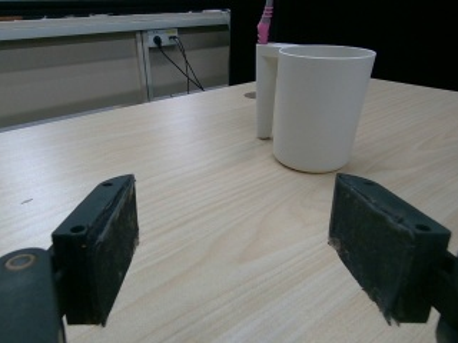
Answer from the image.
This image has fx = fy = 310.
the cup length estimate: 11.8 cm
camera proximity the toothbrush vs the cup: The cup
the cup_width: 7.1 cm
